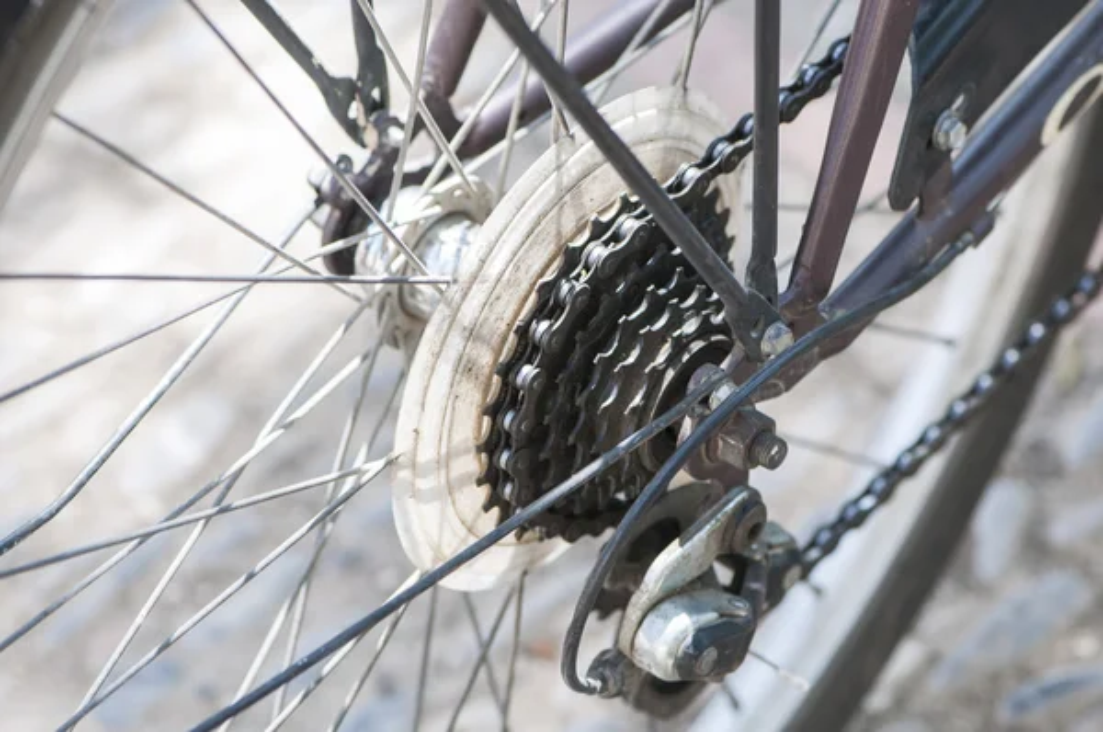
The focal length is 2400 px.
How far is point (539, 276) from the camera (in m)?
0.671
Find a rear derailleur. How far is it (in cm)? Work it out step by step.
Position in the image: (699, 578)
Edges: (636, 707), (769, 420)
Size in pixels = √((769 − 636)² + (707 − 420)²) = 316 px
True size ≈ 9.2 cm
Distance = focal length × true size / size in pixels = 2400 × 9.2 / 316 = 69.9 cm
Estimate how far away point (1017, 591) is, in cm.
100.3
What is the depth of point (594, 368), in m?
0.674
